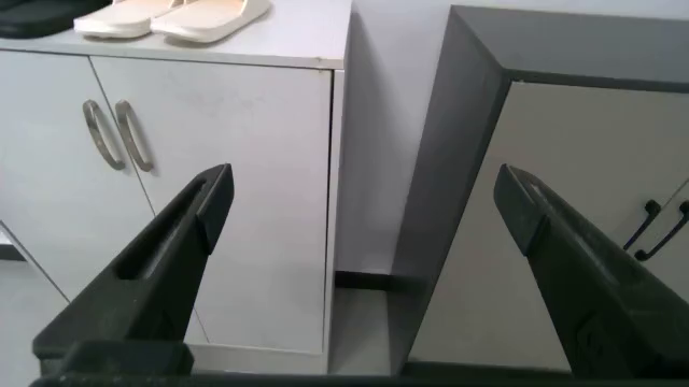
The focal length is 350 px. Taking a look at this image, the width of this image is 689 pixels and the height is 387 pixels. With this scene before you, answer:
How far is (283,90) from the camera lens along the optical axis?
1.444 feet

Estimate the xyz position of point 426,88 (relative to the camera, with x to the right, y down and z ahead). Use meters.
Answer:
(0.185, -0.227, 0.772)

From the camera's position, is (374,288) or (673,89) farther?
(374,288)

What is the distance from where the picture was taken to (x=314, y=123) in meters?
0.47

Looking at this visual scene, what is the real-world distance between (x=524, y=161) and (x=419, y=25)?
347 mm

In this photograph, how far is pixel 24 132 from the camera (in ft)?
1.66

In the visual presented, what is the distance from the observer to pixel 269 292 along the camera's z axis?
794mm

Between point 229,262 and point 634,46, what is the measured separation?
80.0 centimetres

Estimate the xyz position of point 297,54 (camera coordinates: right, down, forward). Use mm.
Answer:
(-54, -163, 415)

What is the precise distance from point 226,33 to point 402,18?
0.40m

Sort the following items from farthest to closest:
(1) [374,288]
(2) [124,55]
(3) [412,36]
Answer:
(1) [374,288] > (3) [412,36] > (2) [124,55]

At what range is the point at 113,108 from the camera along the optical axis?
467 mm

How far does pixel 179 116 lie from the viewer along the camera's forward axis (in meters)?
0.47

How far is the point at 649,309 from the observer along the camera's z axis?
7.0 cm

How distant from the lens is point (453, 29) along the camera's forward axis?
64.3 centimetres

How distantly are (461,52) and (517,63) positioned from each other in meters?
0.16
